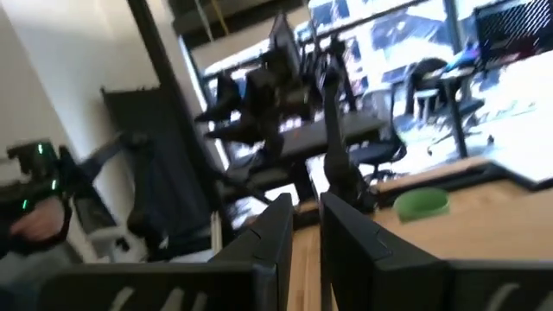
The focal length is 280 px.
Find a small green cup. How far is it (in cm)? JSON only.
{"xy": [422, 203], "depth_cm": 50.0}
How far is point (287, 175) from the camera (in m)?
1.14
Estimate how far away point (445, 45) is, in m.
3.27
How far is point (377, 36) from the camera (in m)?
3.35
